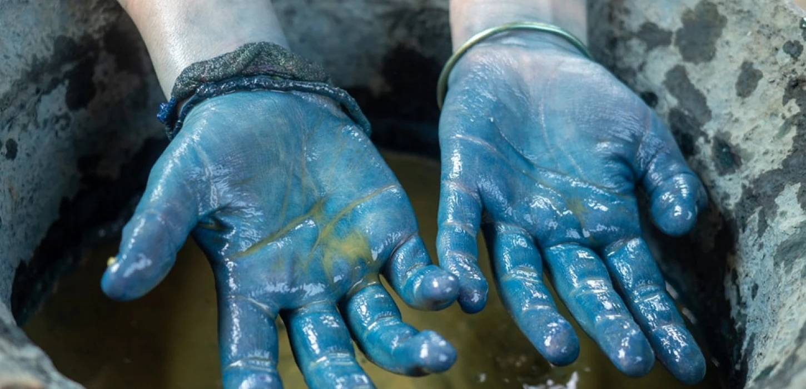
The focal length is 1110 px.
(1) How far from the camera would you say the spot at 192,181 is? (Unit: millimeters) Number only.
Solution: 424
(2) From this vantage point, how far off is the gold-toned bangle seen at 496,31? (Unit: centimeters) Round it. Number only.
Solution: 55
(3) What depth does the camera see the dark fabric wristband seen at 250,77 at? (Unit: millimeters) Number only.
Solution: 482
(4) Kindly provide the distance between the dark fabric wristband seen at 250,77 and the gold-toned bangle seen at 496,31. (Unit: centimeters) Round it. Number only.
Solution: 13
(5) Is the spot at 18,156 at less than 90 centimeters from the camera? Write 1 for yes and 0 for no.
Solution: 1
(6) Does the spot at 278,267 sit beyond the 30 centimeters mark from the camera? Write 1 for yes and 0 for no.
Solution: 1
